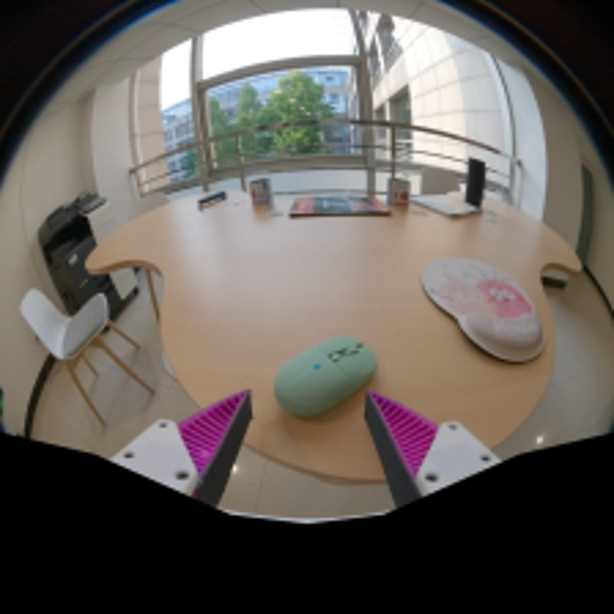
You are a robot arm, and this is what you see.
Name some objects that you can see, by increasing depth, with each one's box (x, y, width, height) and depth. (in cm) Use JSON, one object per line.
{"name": "green computer mouse", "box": [274, 337, 104, 80], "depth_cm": 19.4}
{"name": "pink mouse pad", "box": [422, 258, 123, 104], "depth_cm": 30.3}
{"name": "small card box", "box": [386, 178, 25, 28], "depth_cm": 62.0}
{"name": "red book", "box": [291, 195, 101, 22], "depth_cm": 65.9}
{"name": "small card box", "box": [249, 178, 25, 28], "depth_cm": 70.4}

